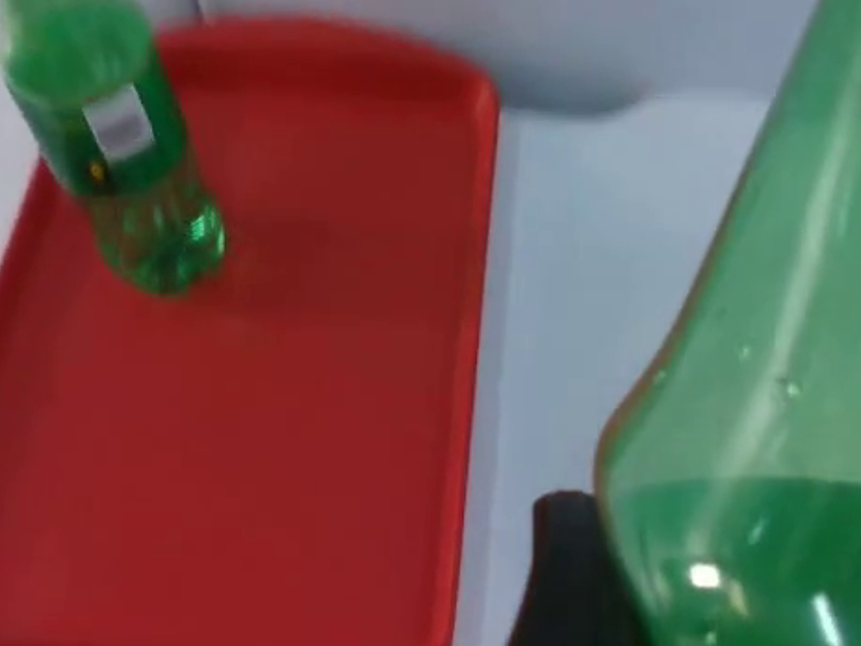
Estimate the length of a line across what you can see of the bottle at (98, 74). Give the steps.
Physical size ≈ 6.1 cm
Endpoints: (17, 104), (154, 54)
Size in pixels = √((154 - 17)² + (104 - 54)²) = 146 px
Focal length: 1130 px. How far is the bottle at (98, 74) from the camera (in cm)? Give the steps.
Depth = focal length · physical size / size in pixels = 1130 · 6.1 / 146 = 47.2 cm
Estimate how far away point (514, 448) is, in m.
0.56
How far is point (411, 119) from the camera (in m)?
0.68
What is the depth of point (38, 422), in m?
0.58
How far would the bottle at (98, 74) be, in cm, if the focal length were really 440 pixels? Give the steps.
Depth = focal length · physical size / size in pixels = 440 · 6.1 / 146 = 18.4 cm
